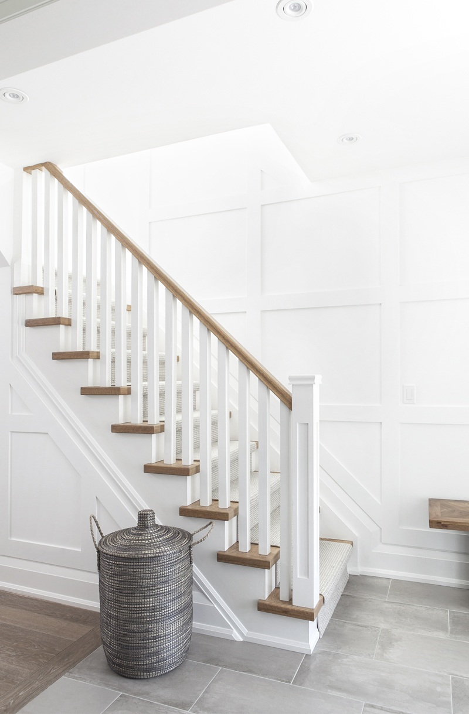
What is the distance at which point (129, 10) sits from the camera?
5.18ft

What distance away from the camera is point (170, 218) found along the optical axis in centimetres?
357

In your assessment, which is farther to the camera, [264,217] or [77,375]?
[264,217]

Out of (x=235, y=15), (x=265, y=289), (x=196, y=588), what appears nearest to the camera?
(x=235, y=15)

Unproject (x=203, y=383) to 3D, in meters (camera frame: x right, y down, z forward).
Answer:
(-0.16, 0.13, 2.35)

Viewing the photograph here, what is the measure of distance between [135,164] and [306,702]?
142 inches

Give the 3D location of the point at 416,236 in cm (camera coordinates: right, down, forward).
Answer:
(112, -74, 292)

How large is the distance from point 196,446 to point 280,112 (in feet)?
6.02

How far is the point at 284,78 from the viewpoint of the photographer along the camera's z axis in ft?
6.91

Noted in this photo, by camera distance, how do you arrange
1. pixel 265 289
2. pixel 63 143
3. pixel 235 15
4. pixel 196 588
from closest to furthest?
pixel 235 15 → pixel 196 588 → pixel 63 143 → pixel 265 289

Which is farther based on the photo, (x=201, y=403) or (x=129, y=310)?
(x=129, y=310)

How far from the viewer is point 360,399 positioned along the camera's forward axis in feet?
9.89

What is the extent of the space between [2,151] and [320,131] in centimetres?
184

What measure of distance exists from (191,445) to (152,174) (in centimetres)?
230

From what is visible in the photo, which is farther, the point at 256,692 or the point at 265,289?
the point at 265,289

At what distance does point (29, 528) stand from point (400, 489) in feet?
7.32

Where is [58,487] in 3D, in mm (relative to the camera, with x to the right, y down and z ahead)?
(-993, 736, 2688)

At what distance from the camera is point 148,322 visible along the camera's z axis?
250 cm

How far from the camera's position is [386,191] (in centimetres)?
298

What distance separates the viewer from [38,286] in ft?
9.39

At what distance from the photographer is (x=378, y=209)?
301 cm

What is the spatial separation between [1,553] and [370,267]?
9.41ft

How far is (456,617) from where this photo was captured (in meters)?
2.38
